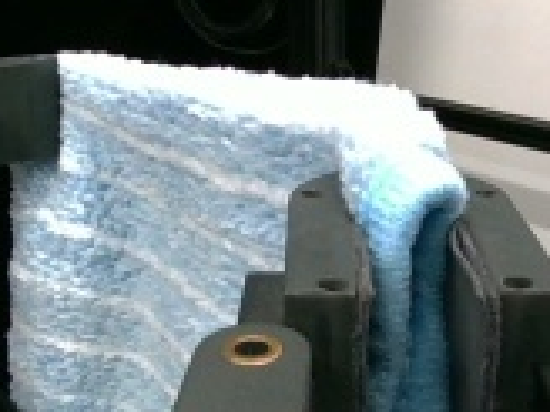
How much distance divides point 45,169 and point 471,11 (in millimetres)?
1313

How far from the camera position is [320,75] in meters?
1.315

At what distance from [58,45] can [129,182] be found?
1100 millimetres

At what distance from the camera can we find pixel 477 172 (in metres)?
1.477

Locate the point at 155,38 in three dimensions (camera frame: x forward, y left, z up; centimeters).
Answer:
(130.8, 20.9, 29.9)

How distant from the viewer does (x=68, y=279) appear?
7.29 inches

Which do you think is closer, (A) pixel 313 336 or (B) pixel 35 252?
(A) pixel 313 336

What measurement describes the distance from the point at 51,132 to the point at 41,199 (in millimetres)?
18

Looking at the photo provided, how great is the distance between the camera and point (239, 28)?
1358 millimetres

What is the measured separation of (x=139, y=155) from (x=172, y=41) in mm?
1205

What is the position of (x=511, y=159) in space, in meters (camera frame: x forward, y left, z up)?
(1.412, -0.470, 0.093)

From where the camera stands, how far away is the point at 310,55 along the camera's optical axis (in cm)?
131.1

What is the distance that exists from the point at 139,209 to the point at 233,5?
1247mm

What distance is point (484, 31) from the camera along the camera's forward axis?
1.358 metres

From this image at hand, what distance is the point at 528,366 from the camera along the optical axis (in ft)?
0.228

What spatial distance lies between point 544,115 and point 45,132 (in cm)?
126.9

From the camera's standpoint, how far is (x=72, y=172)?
0.185 metres

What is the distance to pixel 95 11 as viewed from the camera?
1.221 m

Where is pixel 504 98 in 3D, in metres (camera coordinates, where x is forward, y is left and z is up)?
(1.367, -0.443, 0.206)
